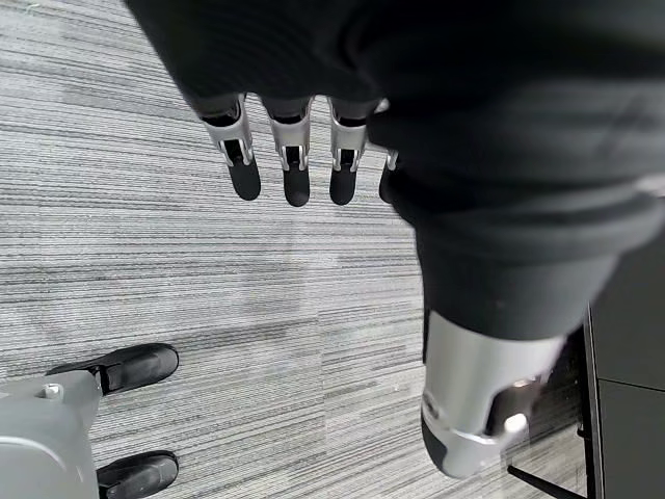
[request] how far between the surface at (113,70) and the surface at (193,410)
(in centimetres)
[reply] 60.1
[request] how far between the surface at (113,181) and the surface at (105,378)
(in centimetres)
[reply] 31.8
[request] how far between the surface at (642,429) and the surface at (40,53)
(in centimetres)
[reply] 128.7
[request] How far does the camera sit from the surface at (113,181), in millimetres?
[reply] 544
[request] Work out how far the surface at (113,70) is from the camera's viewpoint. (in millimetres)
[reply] 548
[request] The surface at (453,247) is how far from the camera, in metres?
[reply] 0.061
